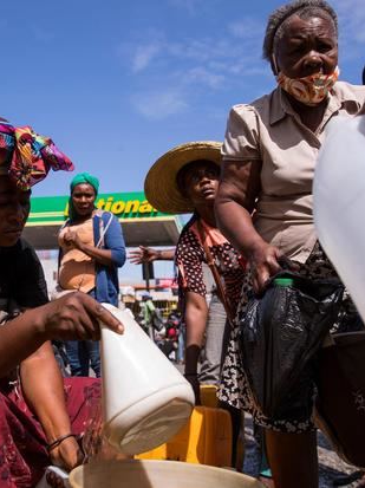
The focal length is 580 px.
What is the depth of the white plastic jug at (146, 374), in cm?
126.1
